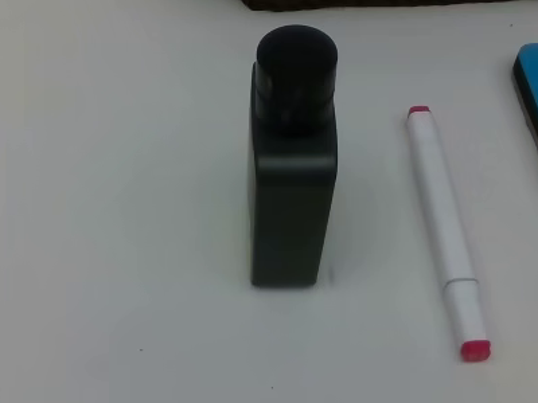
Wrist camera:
Prompt: If someone named the wrong side of the marker @ x=447, y=231 for the pump bottle @ x=292, y=177 from the camera's view, which side would a correction say: left or right?
Response: left

Prompt: If you push the marker @ x=447, y=231 sideways from its left side, as seen from the camera, does it move away from the gripper or toward the gripper?
Response: away from the gripper

